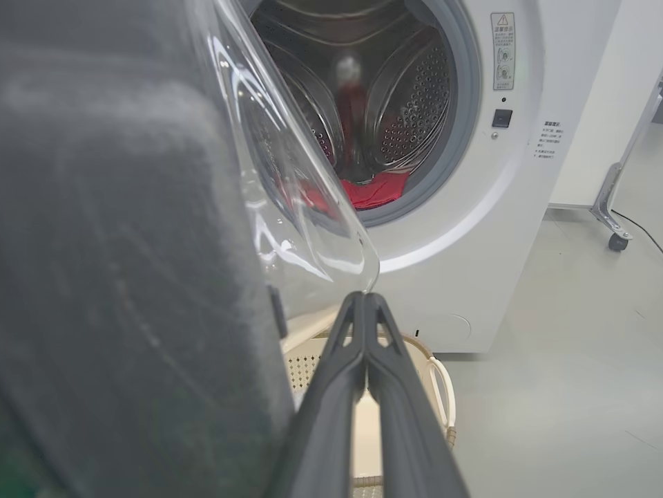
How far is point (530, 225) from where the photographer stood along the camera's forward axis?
1.485 ft

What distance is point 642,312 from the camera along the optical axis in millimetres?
739

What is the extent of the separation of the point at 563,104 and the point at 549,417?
0.493 meters

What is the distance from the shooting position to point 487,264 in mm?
494

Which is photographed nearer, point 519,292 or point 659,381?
point 659,381

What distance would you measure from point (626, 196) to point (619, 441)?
3.743ft

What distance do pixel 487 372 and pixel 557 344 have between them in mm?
189

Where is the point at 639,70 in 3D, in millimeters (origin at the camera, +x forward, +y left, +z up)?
(782, -791, 462)

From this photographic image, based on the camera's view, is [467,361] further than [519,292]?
No

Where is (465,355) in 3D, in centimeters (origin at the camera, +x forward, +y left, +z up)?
(64.8, -26.1, -20.9)

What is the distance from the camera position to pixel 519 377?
60.8cm

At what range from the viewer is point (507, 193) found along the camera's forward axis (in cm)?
42.5

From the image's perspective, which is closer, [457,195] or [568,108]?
[568,108]

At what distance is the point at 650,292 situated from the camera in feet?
2.608

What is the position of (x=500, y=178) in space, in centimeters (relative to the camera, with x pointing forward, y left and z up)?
(42.6, -21.9, 9.1)

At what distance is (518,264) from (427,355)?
192 millimetres

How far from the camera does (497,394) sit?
580mm

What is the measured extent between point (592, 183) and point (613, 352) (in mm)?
591

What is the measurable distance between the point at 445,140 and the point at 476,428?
0.449 metres

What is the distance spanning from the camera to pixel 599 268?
877 mm

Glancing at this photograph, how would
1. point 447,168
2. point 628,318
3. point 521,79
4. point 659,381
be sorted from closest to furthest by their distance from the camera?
point 521,79, point 447,168, point 659,381, point 628,318

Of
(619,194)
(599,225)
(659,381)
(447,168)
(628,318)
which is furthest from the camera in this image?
(619,194)

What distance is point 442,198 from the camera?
45.6 cm
